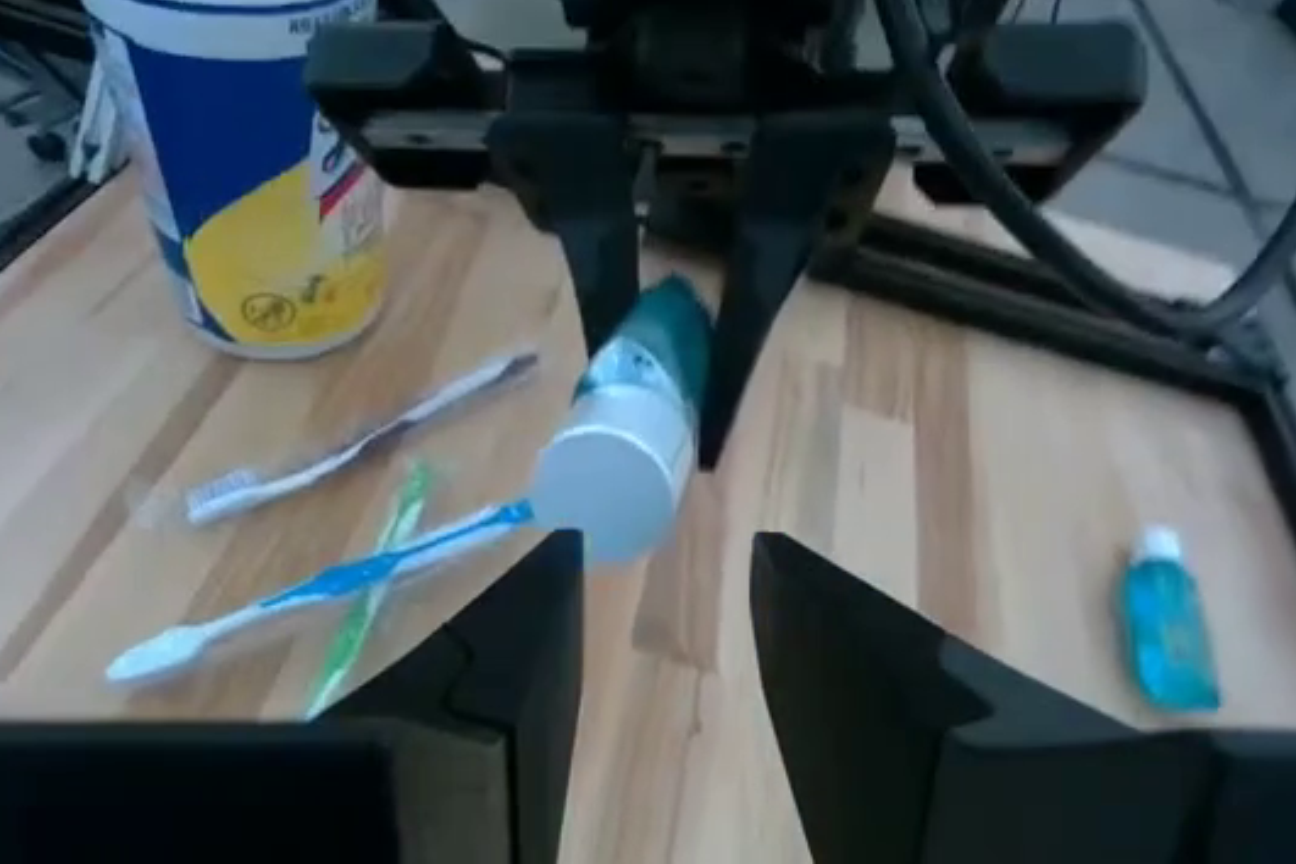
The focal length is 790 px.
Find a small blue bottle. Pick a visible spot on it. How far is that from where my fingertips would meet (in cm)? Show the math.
Where the fingertips would meet: pixel (670, 561), depth ≈ 10.9 cm
Small blue bottle: pixel (1160, 596), depth ≈ 38.6 cm
Forward = object depth − fingertip depth = 38.6 − 10.9 = 27.7 cm
Right of the fingertips ≈ 26.8 cm
Down from the fingertips ≈ 6.5 cm
Distance = √(forward² + right² + down²) = √(27.7² + 26.8² + 6.5²) = 39.1 cm
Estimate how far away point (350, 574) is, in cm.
32.0
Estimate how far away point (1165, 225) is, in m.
2.392
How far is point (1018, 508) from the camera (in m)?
0.431
